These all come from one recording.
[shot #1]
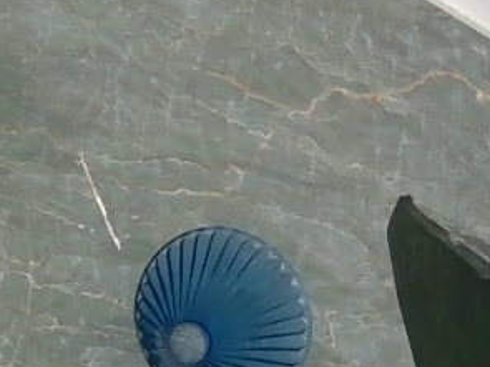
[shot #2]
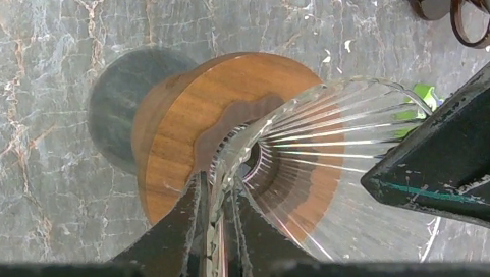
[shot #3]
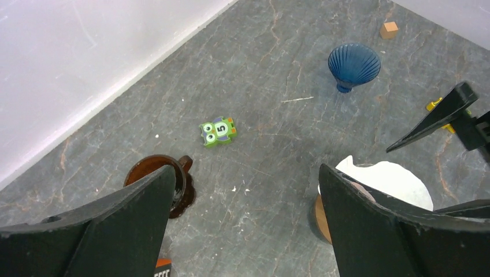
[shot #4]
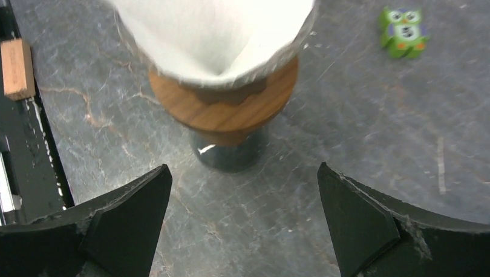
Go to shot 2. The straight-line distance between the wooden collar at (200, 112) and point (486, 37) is 305 millimetres.
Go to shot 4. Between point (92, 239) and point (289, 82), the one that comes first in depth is point (92, 239).
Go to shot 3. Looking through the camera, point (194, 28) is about 630 millimetres away.
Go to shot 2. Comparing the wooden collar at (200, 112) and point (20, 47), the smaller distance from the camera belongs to the wooden collar at (200, 112).
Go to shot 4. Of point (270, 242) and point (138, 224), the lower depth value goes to point (138, 224).
